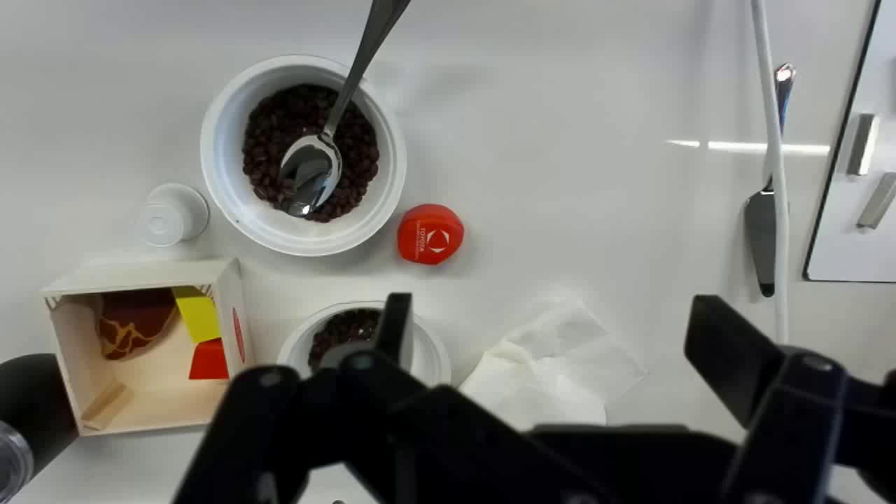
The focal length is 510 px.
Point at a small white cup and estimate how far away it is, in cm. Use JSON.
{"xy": [172, 221], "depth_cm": 40.8}
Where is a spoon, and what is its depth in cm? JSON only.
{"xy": [312, 158], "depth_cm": 40.1}
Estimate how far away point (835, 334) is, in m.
0.582
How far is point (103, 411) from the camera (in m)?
0.454
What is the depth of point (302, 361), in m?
0.500
